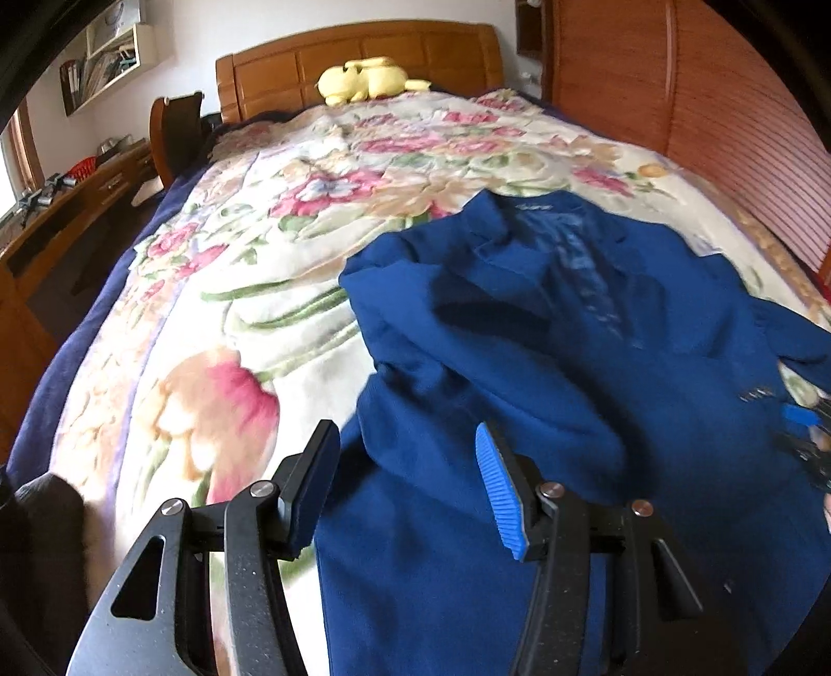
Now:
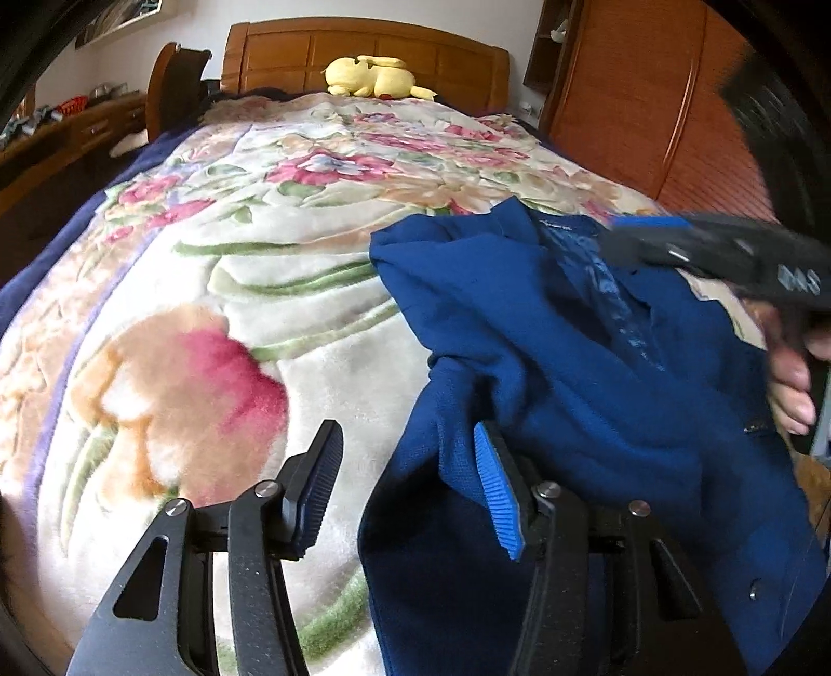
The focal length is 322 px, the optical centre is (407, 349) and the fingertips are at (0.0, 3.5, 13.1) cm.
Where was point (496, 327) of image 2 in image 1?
[410, 339]
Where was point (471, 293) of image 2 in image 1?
[394, 312]
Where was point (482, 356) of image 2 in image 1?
[407, 362]
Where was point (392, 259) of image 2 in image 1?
[350, 287]
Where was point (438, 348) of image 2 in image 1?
[378, 357]
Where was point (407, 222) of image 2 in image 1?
[376, 244]
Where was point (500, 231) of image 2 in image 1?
[467, 229]
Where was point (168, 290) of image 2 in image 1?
[196, 335]
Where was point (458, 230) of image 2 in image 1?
[423, 239]
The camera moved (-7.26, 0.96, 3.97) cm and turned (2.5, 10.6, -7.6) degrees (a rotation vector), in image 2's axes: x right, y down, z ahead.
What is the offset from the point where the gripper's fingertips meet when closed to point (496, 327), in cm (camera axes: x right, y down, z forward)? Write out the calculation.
Same point in image 1: (410, 339)
Lens distortion: small
Corrected for the turn = (410, 339) rotated by (-2.5, -10.6, 7.6) degrees = (350, 350)
Disparity in x = 350 − 496 = -146 px
Pixels from centre = 350 − 407 = -57 px
Depth = (focal length × move right − pixels from centre × move ahead) ÷ disparity = (322 × (-7.26) − (-57) × 3.97) ÷ (-146) = (-2337.72 − (-226.29)) ÷ (-146) = -2111.43 ÷ (-146) = 14.5 cm
Right of the camera = (x − centre x) × depth ÷ focal length = (496 − 407) × 14.5 ÷ 322 = 4.0 cm
Down from the camera = (y − centre y) × depth ÷ focal length = (327 − 349) × 14.5 ÷ 322 = -1.0 cm
Offset = (right, down, depth) − fingertips = (4.0, -1.0, 14.5) − (0.0, 3.5, 13.1) = (4.0, -4.5, 1.4) cm
Between the fingers? no
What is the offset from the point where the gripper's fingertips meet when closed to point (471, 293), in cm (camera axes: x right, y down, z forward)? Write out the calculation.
Same point in image 1: (394, 312)
Lens distortion: small
Corrected for the turn = (394, 312) rotated by (-2.5, -10.6, 7.6) degrees = (338, 320)
Disparity in x = 338 − 471 = -133 px
Pixels from centre = 338 − 407 = -69 px
Depth = (focal length × move right − pixels from centre × move ahead) ÷ disparity = (322 × (-7.26) − (-69) × 3.97) ÷ (-133) = (-2337.72 − (-273.93)) ÷ (-133) = -2063.79 ÷ (-133) = 15.5 cm
Right of the camera = (x − centre x) × depth ÷ focal length = (471 − 407) × 15.5 ÷ 322 = 3.1 cm
Down from the camera = (y − centre y) × depth ÷ focal length = (293 − 349) × 15.5 ÷ 322 = -2.7 cm
Offset = (right, down, depth) − fingertips = (3.1, -2.7, 15.5) − (0.0, 3.5, 13.1) = (3.1, -6.2, 2.4) cm
Between the fingers? no
